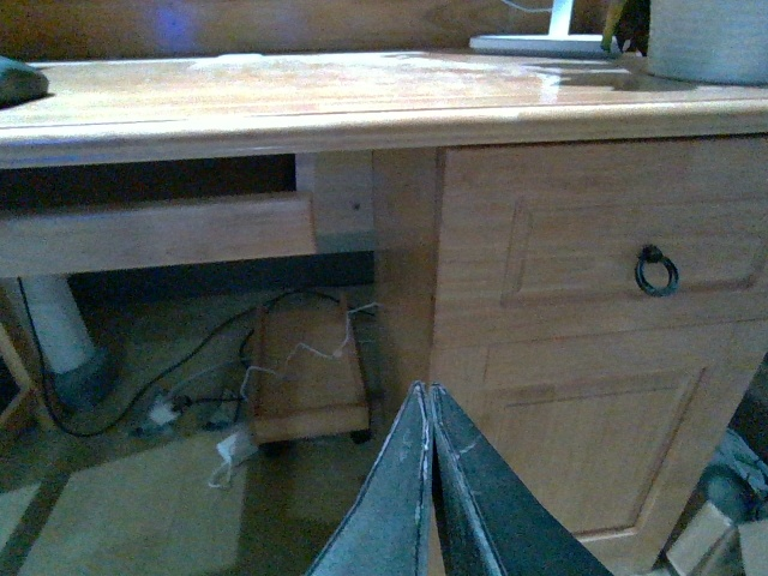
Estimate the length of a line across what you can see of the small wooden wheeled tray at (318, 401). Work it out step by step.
Real span ≈ 22.5 cm
Edges: (254, 375), (359, 362)
Span in pixels = √((359 - 254)² + (375 - 362)²) = 106 px
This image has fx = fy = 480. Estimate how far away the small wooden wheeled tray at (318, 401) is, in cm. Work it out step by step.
Distance = focal length × real span / span in pixels = 480 × 22.5 / 106 = 101.9 cm
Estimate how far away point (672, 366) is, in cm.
52.7
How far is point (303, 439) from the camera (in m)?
0.999
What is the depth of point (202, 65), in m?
0.619
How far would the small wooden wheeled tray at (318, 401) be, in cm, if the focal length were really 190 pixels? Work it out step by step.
Distance = focal length × real span / span in pixels = 190 × 22.5 / 106 = 40.3 cm
